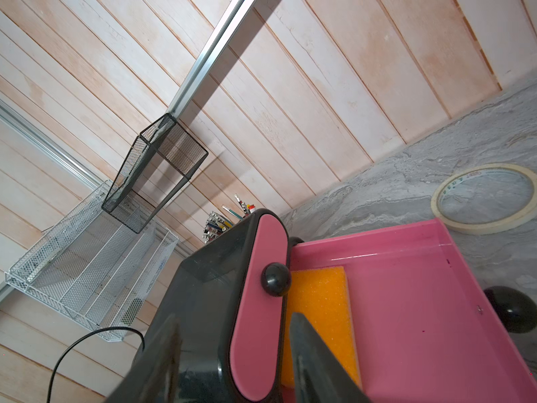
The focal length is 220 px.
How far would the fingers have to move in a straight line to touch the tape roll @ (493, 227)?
310 millimetres

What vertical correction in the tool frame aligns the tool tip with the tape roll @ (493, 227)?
45 millimetres down

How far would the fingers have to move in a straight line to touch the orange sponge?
198 millimetres

